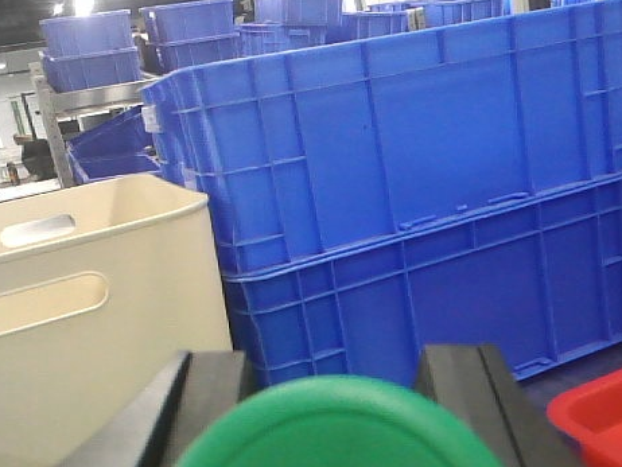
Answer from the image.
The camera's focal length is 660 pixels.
Prompt: Find which of the spot at pixel [268, 105] and the spot at pixel [567, 256] lies farther from the camera. Answer in a sentence.
Response: It's the spot at pixel [567, 256].

Prompt: Guess how far the spot at pixel [442, 129] is from the lens. Report lengths in cm. Answer in a sentence.
Response: The depth is 53.8cm.

Prompt: At what distance from the camera does the spot at pixel [431, 232] appear (cm)? Tell me briefly.
Response: Looks like 54.3cm.

Prompt: What is the depth value of the spot at pixel [383, 401] (cm)? Answer in a sentence.
Response: I'd say 7.8cm.

